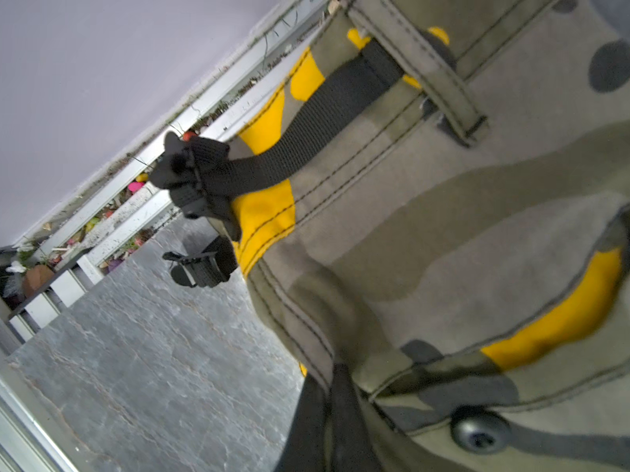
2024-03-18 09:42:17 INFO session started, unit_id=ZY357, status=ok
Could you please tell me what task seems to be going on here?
The gripper seems to be handling or approaching a piece of camouflage-patterned fabric gear.
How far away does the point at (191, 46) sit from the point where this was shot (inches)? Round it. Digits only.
6
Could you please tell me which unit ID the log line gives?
The unit ID is ZY357.
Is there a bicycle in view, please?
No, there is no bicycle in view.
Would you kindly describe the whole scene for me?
A camouflage-patterned fabric item in grey, olive and yellow fills much of the view, with a dark webbing strap, black buckles and a dark button. Behind it are a grey, marbled-looking surface, white railings or slats with small colourful items among them, and a pale wall. A dark, narrow pointed shape, possibly the gripper, reaches in from the bottom edge.
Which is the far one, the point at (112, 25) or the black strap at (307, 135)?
point at (112, 25)
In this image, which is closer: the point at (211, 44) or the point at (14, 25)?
point at (14, 25)
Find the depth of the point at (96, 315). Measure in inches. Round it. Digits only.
7
